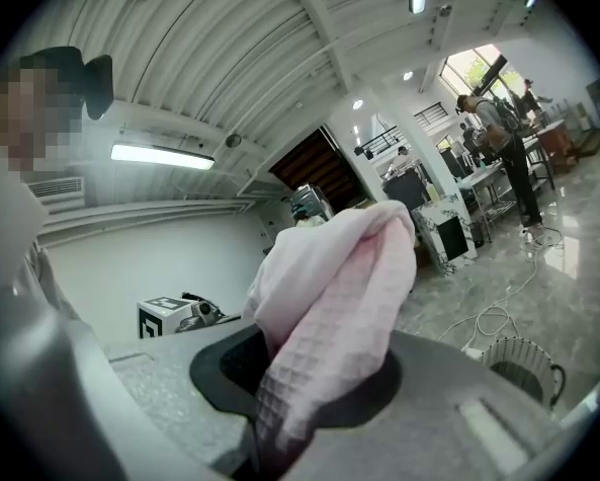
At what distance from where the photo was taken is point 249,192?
315.2 centimetres

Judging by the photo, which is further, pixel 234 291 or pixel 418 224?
pixel 234 291

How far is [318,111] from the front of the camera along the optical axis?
1867 millimetres

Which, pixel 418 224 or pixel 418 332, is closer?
pixel 418 332

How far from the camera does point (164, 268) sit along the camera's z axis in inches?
73.91

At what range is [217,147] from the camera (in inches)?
71.61

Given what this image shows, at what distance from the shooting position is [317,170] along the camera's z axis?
3.196 metres

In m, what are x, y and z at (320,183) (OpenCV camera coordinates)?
(0.483, -1.353, 3.506)

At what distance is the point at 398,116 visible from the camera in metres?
1.502

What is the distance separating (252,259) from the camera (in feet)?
10.956

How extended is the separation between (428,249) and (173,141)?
11.295 feet

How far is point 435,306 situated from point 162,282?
337.3 cm

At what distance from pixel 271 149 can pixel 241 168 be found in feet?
2.303

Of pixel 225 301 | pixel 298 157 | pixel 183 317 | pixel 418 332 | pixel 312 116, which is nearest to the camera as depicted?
pixel 183 317

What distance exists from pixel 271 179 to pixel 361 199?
1.933 metres

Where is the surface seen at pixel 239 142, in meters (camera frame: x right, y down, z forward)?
(-0.711, -1.151, 1.543)

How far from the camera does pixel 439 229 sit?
128.4cm
